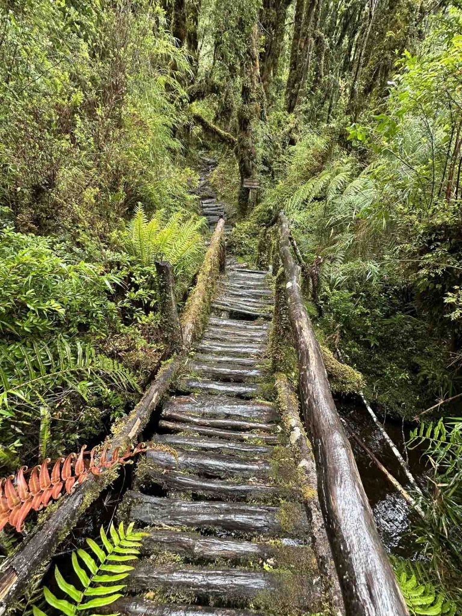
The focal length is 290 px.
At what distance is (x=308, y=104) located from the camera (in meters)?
11.3

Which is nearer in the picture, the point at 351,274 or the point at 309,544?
the point at 309,544

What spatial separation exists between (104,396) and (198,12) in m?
13.3

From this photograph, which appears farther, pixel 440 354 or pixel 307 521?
pixel 440 354

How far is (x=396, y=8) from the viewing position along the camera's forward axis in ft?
21.1

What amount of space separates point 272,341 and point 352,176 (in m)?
5.40

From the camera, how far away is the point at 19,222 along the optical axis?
10.4 feet

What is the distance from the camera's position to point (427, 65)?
118 inches

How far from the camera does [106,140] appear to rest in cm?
419

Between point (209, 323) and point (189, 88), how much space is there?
10414mm

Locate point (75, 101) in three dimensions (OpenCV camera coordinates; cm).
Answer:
(-190, -252, 351)

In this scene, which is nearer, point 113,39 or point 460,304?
point 460,304

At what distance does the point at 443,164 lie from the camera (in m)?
3.90

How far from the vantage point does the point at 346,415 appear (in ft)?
16.3

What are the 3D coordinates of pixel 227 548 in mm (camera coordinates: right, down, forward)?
(-26, 1592, 1895)

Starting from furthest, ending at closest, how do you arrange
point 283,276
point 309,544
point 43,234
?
point 283,276 > point 43,234 > point 309,544

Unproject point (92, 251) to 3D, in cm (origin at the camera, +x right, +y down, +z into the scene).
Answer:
(-163, -67, 338)

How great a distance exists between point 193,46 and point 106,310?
1259cm

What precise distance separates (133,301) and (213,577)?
10.0ft

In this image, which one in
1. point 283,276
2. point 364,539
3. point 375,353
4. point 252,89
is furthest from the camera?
point 252,89

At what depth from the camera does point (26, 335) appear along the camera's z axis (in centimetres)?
234

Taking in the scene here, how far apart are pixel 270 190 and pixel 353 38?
11032 mm

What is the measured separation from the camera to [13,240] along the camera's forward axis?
2.59 metres
